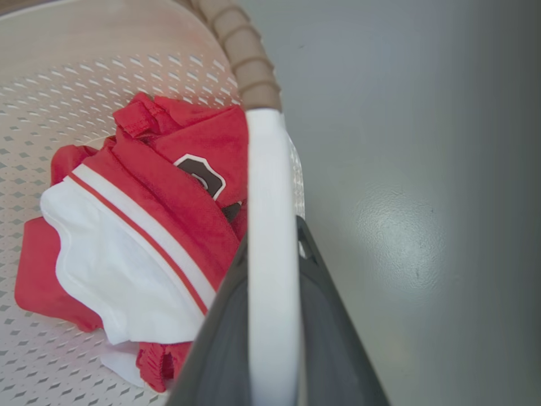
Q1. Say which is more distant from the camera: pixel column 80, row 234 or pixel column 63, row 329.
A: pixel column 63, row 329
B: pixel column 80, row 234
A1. A

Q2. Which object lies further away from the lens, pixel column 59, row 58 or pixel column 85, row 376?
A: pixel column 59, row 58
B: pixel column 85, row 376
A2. B

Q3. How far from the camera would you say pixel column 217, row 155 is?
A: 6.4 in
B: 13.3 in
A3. A

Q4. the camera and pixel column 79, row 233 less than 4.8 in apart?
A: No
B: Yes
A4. A

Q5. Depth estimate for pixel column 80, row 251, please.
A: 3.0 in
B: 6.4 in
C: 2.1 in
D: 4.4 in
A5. B

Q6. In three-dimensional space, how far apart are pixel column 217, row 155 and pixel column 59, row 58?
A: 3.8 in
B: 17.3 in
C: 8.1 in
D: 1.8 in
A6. A

